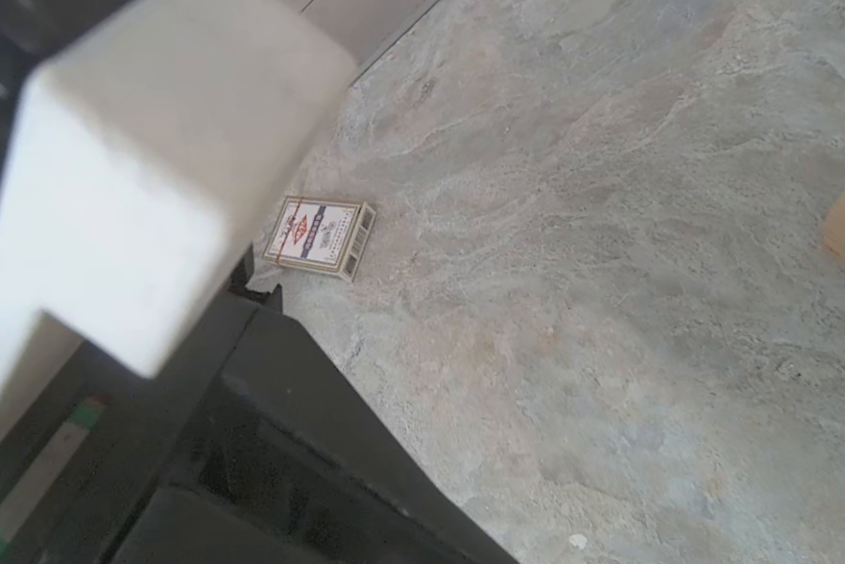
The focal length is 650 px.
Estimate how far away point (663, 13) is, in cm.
47.1
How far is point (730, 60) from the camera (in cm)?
42.5
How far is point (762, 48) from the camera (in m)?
0.416
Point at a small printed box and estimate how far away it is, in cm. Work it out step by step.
Position in the image: (324, 229)
Opposite edges: (312, 270), (326, 199)
Span in the image = sqrt((326 - 312)**2 + (270 - 199)**2) = 72 px
Real span ~ 5.9 cm
Distance from the camera = focal length * real span / span in the image = 650 * 5.9 / 72 = 53.3 cm
